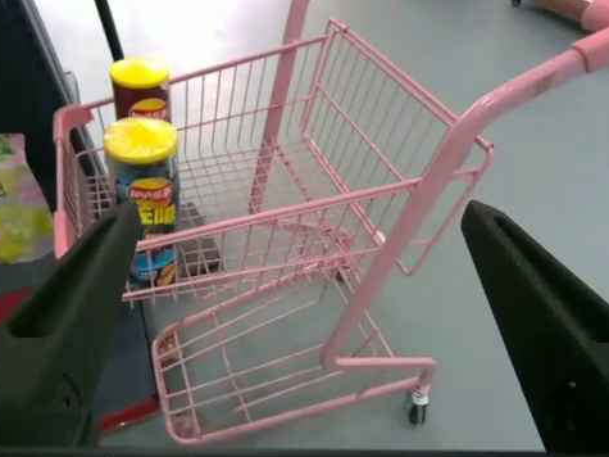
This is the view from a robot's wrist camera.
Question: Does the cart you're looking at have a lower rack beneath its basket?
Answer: Yes, it does.

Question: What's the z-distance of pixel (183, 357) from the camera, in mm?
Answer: 1003mm

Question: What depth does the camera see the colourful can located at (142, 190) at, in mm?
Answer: 393mm

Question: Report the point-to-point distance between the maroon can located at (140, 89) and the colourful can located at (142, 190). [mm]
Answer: 152mm

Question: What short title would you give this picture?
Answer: Pink Wire Shopping Cart with Canisters

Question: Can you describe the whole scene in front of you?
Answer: A pink wire cart stands on a smooth grey floor, with a couple of yellow-lidded canisters in the left end of its basket. Two dark gripper fingers reach in from the left and right edges of the view. A colourful item and some dark objects are partly visible at the far left.

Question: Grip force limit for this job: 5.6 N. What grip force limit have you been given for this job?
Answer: My grip force limit for this job is 5.6 N.

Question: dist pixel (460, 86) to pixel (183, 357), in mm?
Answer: 1852mm

